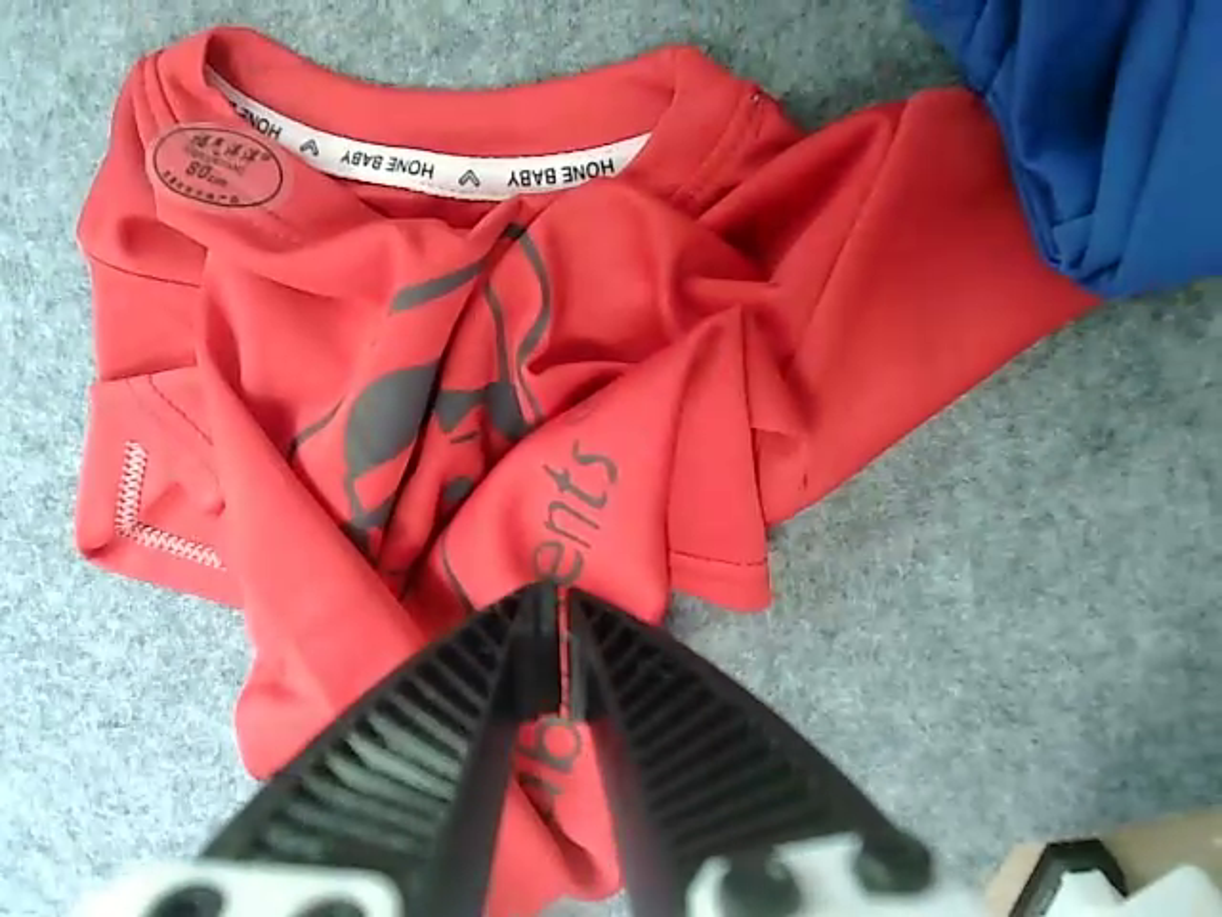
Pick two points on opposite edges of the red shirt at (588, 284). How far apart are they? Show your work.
True size ≈ 24.6 cm
Opposite edges: (86, 454), (1000, 145)
Size in the image = √((1000 - 86)² + (454 - 145)²) = 965 px
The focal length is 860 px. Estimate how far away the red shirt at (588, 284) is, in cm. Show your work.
Depth = focal length × true size / size in the image = 860 × 24.6 / 965 = 21.9 cm
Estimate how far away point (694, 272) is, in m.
0.19
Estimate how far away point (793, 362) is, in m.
0.18
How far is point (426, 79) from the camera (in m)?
0.21
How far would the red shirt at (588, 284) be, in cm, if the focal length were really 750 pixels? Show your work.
Depth = focal length × true size / size in the image = 750 × 24.6 / 965 = 19.1 cm
